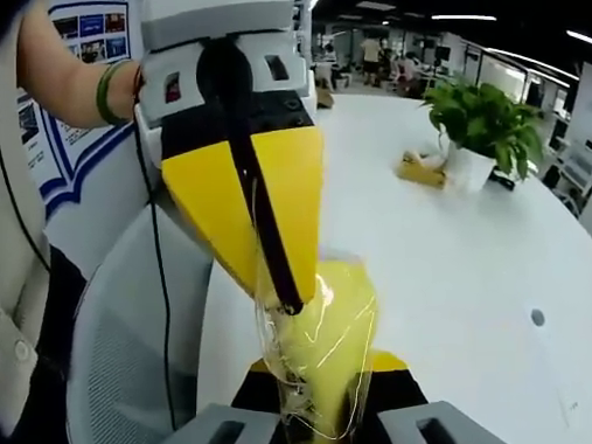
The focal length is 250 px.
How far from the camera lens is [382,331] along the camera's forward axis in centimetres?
32.2

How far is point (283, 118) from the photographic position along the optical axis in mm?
102

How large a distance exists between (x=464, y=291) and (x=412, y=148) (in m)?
0.614

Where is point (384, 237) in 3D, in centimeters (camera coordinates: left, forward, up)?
(-17.7, 47.0, -3.1)

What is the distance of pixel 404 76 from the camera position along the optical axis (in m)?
4.329

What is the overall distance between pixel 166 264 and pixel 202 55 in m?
0.346

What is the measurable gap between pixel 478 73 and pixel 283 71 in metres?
6.286

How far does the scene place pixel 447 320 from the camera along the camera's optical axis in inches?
12.40

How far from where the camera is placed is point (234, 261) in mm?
85

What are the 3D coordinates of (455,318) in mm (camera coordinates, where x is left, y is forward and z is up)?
(-256, 315, -155)

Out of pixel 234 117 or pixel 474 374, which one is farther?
pixel 474 374

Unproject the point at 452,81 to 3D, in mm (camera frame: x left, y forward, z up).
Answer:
(-427, 517, 418)

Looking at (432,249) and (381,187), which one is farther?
(381,187)

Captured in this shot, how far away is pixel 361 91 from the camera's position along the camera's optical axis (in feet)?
14.651

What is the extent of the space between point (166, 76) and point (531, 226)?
0.811 metres

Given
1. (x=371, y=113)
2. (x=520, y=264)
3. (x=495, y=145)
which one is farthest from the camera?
(x=371, y=113)

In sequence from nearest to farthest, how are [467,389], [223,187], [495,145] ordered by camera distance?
[223,187]
[467,389]
[495,145]

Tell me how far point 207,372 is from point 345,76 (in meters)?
5.873

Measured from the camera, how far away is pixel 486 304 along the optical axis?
1.055ft

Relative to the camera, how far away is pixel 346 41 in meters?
4.570

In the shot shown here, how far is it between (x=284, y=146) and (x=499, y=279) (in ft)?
1.626

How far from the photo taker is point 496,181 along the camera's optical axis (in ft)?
2.058

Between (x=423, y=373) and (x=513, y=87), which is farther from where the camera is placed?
(x=513, y=87)
